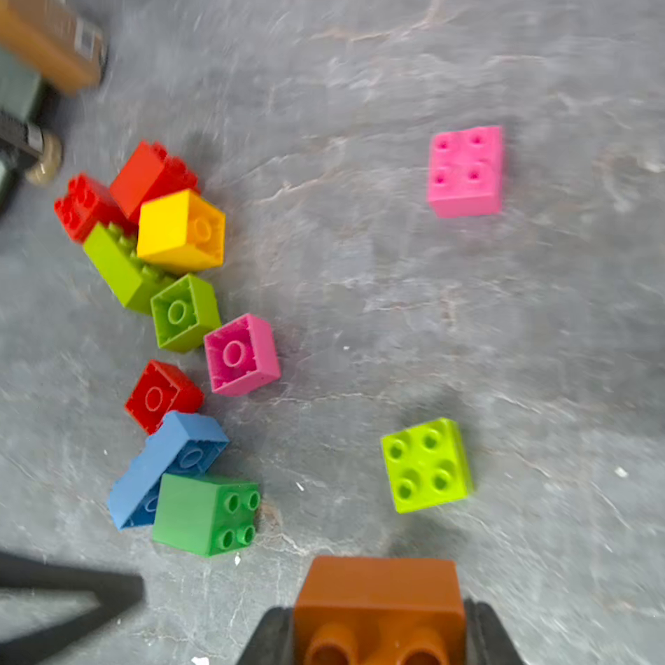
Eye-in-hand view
With view-space z negative in front of the camera, would the orange brick at (378, 615) or the lime square brick at (424, 452) have a z of smaller magnitude? Answer the orange brick at (378, 615) or the lime square brick at (424, 452).
Answer:
the orange brick
To increase the gap between the orange brick at (378, 615) and the blue brick at (187, 443) by moving only the orange brick at (378, 615), do I sweep it right or left in the image?
Answer:
right
Suppose wrapping paper unrolled sideways across the frame reached the yellow brick at (182, 227) first and the orange brick at (378, 615) second. Which edge, right or left, did it start at?
Answer:
left
Of the two sideways gaps around the yellow brick at (182, 227), is the gap to the left border the larger one?
Answer:
no
In a NumPy image array indexed as img[row, col] with row 0 at the top, is the row index of the yellow brick at (182, 227) larger than that of the orange brick at (378, 615)?
Answer:
no
Viewing this image upside down (turned, not mirrored), which side of the blue brick at (187, 443) is the lime square brick at (424, 452) on, left or right?
Answer:
left
